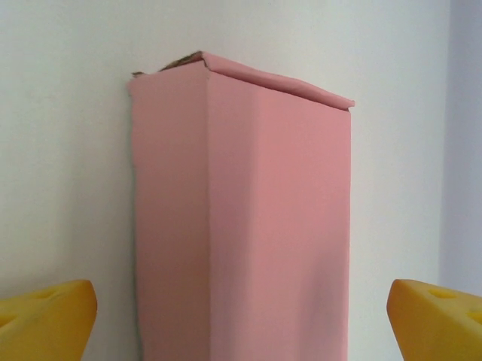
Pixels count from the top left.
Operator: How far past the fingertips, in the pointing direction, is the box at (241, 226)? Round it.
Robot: About 1 cm along the axis.
